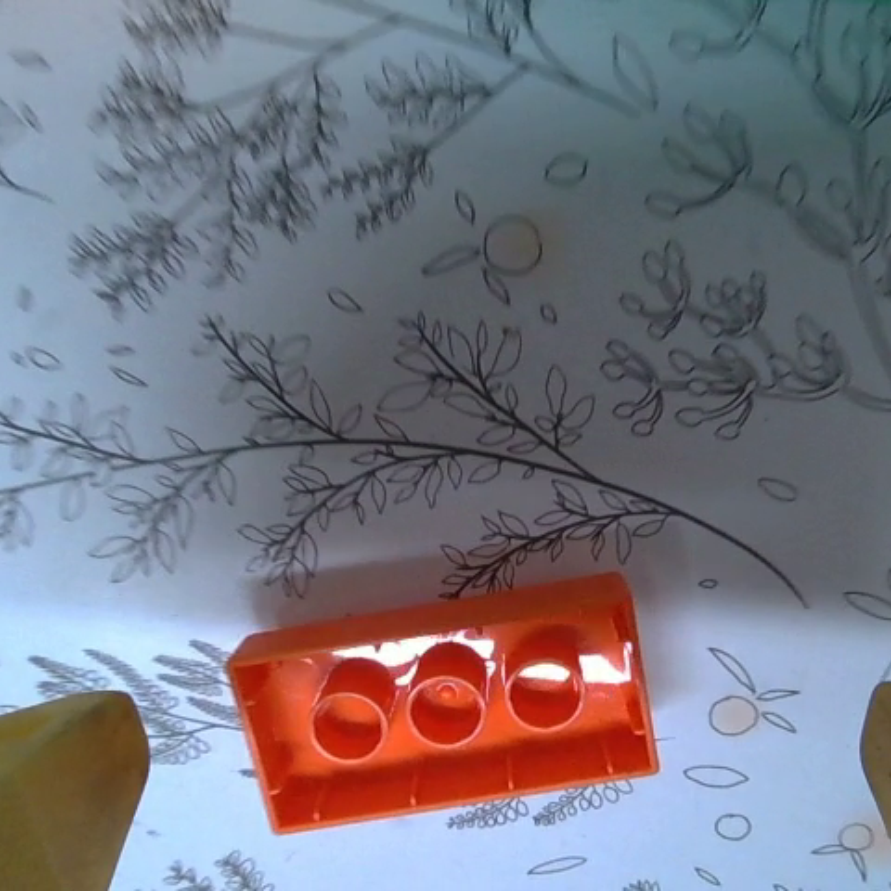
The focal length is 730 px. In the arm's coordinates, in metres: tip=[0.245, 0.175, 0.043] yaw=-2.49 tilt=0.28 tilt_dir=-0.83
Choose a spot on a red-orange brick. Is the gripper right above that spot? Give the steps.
Red-orange brick: at (450, 724)
Where the gripper would land: (506, 646)
Gap right in the picture ≈ -0.010 m
Gap up in the picture ≈ -0.014 m
Picture right, in the arm's axes = (cos(yaw), sin(yaw)) = (cos(-2.49), sin(-2.49)) = (-0.795, -0.606)
Picture up, in the arm's axes = (-sin(yaw), cos(yaw)) = (0.606, -0.795)
Move = gap right × picture right + gap up × picture up = -0.010 × (-0.795, -0.606) + (-0.014) × (0.606, -0.795) = (-0.001, 0.017) m
New position = tip + move = (0.245, 0.175) + (-0.001, 0.017) = (0.244, 0.192) m
Distance to move = √((-0.001)² + 0.017²) = 0.017 m
Lined up (within 0.02 m)? 0.017 < 0.02, so yes
